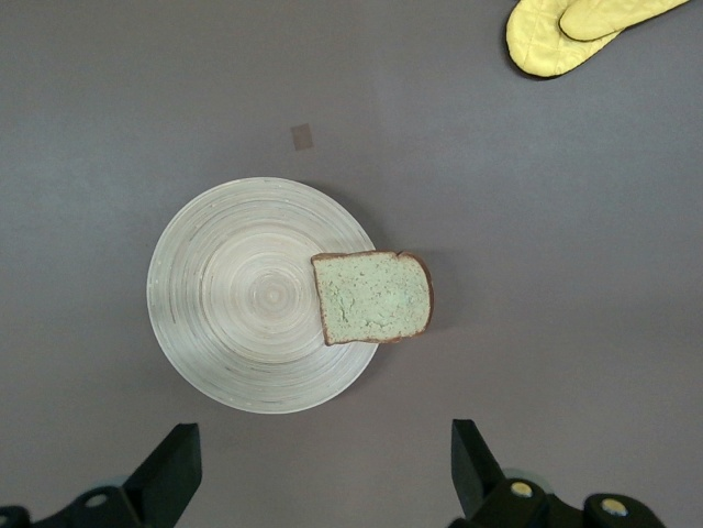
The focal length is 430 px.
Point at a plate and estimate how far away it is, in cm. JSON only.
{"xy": [236, 297], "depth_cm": 56.0}
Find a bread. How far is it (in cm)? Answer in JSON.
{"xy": [374, 297], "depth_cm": 50.5}
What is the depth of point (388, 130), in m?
0.527
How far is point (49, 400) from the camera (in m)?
0.599
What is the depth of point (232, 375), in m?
0.565
